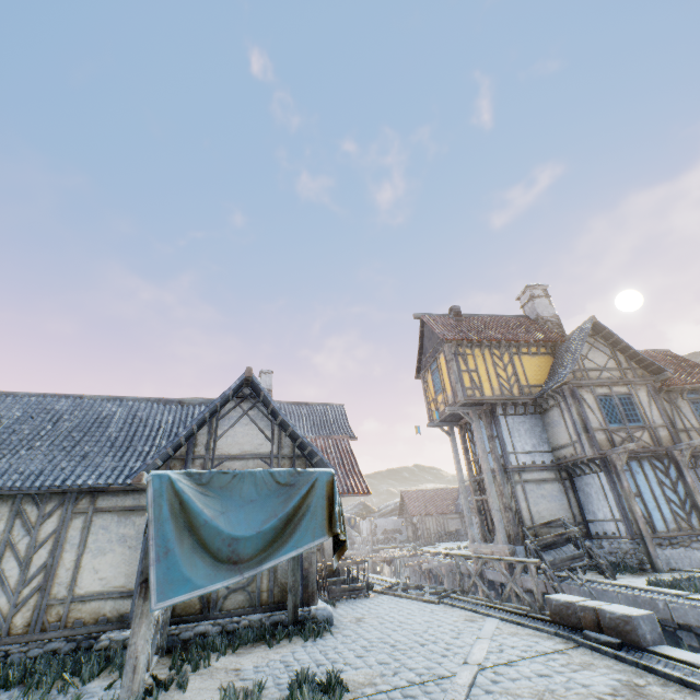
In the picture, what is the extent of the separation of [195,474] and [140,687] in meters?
2.81

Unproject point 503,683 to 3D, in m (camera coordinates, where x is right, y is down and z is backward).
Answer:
(2.14, 4.63, -4.87)

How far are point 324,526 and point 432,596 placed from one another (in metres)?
7.06

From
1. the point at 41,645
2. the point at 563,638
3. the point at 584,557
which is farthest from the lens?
the point at 584,557

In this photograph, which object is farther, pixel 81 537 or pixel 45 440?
pixel 45 440

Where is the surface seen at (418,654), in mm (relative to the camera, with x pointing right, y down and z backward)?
(1197, 5334, -6129)

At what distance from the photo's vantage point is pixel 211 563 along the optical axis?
5461mm

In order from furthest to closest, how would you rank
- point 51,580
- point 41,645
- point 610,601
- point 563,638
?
point 610,601, point 51,580, point 41,645, point 563,638

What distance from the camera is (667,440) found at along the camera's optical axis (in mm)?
14367

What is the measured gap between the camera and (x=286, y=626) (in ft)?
26.5

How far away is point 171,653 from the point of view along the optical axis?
7.21 m

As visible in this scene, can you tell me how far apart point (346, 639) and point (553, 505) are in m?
11.8

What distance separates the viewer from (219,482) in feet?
20.3

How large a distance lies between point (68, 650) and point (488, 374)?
16583mm

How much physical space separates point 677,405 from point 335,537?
61.1 ft

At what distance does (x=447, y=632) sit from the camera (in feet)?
23.7

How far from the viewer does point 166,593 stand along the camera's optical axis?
16.7 ft

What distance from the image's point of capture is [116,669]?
6355 mm

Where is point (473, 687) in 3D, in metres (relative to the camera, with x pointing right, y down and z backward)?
(1.69, 4.64, -4.81)

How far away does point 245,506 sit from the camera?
6039mm

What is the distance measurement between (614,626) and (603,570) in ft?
23.7

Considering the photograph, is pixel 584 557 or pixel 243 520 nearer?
pixel 243 520

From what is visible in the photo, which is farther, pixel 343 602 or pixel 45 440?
pixel 343 602
